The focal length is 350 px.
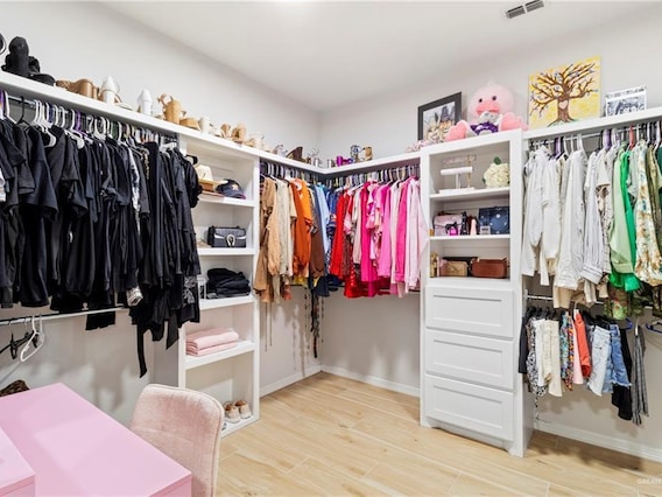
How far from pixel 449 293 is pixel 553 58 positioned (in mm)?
1774

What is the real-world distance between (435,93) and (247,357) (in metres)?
2.59

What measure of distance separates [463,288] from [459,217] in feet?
1.76

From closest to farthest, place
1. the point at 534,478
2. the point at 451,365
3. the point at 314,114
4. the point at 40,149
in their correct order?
the point at 40,149
the point at 534,478
the point at 451,365
the point at 314,114

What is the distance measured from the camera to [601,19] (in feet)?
7.35

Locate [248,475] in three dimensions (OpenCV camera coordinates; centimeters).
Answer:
(-45, 123, 192)

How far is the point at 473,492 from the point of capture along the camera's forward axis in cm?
178

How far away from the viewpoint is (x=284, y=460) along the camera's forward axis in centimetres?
207

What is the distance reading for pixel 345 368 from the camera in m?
3.47

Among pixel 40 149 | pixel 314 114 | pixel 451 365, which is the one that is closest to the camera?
pixel 40 149

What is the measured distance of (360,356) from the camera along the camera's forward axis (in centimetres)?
337

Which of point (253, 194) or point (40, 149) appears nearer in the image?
point (40, 149)

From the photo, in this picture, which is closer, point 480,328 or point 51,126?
point 51,126

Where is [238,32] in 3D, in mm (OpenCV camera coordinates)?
(-619, -1446, 2371)

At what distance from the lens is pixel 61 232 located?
1.56 metres

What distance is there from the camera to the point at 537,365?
6.66 feet

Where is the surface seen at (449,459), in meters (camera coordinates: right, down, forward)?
(0.70, 1.24, 2.08)

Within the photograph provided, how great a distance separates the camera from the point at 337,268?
283cm

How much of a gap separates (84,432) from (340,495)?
1.26 meters

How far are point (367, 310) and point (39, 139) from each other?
2.64 meters

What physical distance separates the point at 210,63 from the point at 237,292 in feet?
5.76

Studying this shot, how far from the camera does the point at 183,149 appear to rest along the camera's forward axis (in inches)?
85.3

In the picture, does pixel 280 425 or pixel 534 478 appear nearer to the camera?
pixel 534 478
